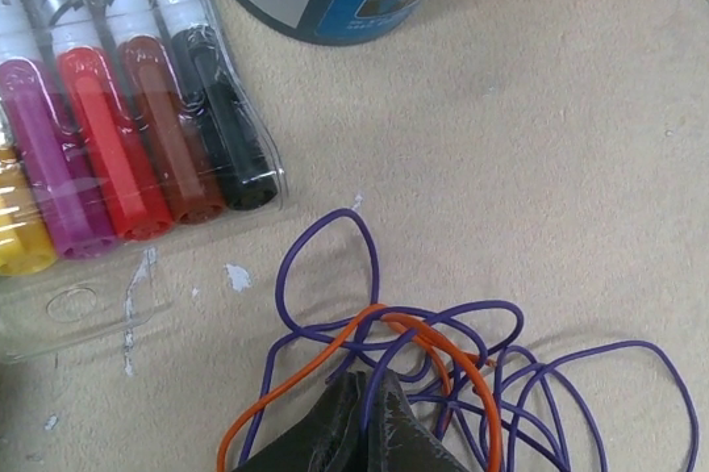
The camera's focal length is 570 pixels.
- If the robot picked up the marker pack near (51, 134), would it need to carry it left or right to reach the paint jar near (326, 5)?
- Right.
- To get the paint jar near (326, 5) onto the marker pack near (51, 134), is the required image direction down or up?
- Down.
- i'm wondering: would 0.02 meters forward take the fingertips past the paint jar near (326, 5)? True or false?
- False.
